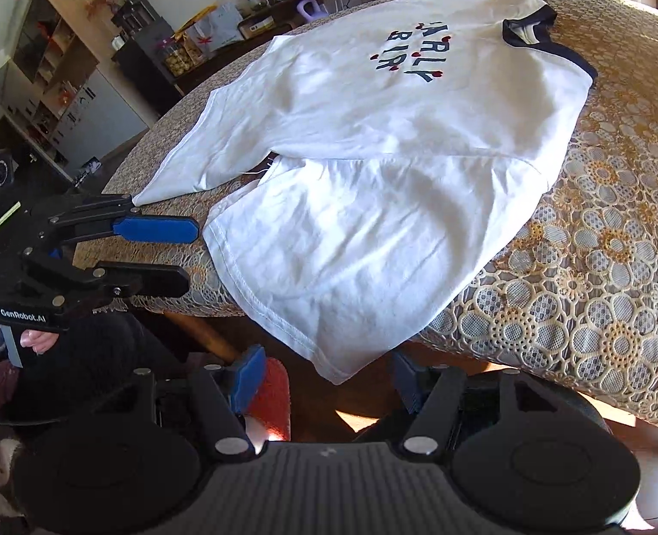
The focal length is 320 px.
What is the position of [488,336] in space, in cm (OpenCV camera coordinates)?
(6.4, 2.7, 11.5)

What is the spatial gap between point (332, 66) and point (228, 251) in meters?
0.238

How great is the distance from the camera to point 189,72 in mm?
1881

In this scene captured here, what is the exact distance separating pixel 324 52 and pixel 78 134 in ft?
14.388

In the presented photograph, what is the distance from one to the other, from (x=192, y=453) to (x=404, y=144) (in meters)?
0.174

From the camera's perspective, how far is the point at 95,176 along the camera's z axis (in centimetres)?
328.3

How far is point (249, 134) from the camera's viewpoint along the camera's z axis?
27.6 cm

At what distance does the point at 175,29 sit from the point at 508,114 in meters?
2.851

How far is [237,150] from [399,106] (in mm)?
146

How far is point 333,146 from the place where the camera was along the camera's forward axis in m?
0.190

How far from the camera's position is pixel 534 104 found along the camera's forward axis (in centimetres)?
14.5

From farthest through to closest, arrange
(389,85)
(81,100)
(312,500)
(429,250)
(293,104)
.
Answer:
(81,100), (293,104), (389,85), (429,250), (312,500)

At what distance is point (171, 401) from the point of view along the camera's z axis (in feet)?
0.246

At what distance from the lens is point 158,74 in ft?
6.313

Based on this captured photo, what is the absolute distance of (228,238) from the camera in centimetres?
19.8

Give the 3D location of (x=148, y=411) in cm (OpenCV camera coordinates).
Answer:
(-4.2, 3.3, 6.1)

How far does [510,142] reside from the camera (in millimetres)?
135

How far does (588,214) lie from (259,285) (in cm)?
17.7

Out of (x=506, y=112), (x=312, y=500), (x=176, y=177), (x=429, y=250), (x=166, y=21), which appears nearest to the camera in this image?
(x=312, y=500)

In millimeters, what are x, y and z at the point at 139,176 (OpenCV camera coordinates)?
(-292, -141, 423)

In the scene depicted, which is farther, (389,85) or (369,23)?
(369,23)

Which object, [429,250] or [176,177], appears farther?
[176,177]

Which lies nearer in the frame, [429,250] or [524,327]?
[524,327]
